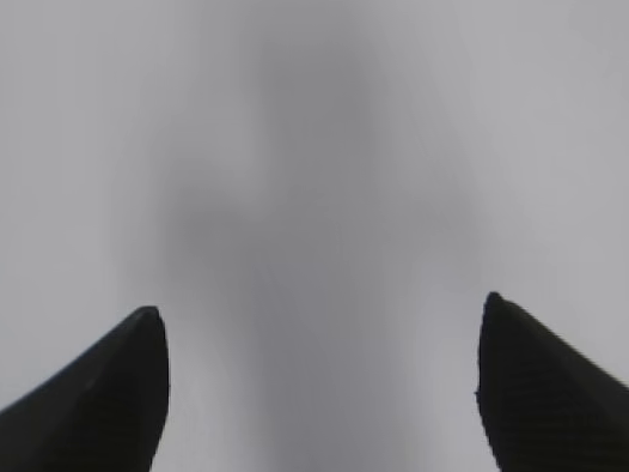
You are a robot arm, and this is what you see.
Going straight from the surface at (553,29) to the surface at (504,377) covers 190 mm.
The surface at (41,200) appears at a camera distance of 229 mm.
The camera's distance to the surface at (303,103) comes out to 237 mm.
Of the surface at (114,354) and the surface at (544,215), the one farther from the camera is the surface at (544,215).
